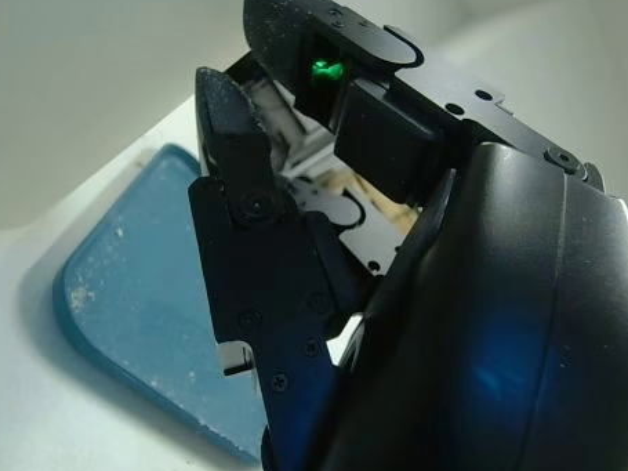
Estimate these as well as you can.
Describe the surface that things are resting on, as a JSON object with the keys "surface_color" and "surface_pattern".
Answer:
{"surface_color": "white", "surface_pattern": "plain"}
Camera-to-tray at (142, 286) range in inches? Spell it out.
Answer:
Ten inches
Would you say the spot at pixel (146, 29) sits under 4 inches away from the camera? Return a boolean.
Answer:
False
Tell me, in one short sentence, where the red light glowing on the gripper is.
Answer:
The glowing light is green, not red, and it is near the top of the photo, inside the upper gripper finger.
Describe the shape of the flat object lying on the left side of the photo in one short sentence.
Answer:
It is a flat, roughly rectangular slab with rounded corners.
